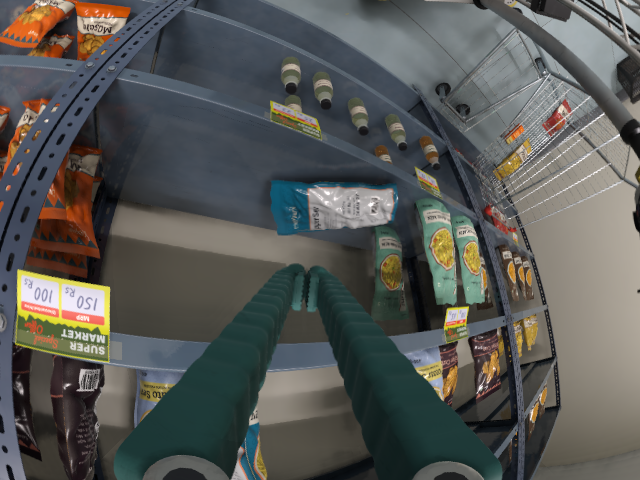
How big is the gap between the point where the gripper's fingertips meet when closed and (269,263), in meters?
0.520

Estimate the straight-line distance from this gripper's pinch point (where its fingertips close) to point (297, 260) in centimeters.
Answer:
56.8

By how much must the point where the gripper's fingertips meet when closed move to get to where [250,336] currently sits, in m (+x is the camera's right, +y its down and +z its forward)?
(-0.015, -0.008, -0.184)

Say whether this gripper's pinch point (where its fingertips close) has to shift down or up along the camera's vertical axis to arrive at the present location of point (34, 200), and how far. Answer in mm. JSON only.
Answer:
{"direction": "up", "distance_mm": 98}

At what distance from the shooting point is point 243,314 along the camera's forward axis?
0.140 meters

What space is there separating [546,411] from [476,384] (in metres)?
1.502

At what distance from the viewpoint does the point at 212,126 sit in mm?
434

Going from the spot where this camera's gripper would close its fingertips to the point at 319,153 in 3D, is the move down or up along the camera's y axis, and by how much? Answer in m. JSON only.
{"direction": "up", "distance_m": 0.235}

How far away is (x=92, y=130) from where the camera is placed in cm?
36.1

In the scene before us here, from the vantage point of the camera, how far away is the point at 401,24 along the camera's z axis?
0.944m

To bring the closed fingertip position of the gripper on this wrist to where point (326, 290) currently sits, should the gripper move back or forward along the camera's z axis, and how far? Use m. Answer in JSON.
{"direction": "back", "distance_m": 0.066}

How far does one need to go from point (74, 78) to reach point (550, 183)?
8.981 feet

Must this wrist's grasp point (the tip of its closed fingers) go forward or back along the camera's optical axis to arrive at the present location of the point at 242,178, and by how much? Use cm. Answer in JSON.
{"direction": "forward", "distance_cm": 28.8}

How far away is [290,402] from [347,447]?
0.886 ft

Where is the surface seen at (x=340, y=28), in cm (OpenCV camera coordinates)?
(9.7, -100.5, 97.5)

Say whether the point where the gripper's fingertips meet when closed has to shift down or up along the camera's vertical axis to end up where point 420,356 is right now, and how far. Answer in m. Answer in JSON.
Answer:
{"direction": "down", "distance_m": 0.209}

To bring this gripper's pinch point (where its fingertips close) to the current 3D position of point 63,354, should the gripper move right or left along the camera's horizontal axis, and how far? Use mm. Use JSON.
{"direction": "left", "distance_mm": 229}

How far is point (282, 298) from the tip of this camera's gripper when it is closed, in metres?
0.107

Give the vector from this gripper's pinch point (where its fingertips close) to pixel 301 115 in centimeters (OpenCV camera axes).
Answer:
(-2.2, -31.4, 21.4)

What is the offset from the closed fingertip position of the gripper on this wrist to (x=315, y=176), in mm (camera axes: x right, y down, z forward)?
(6, -202, 310)
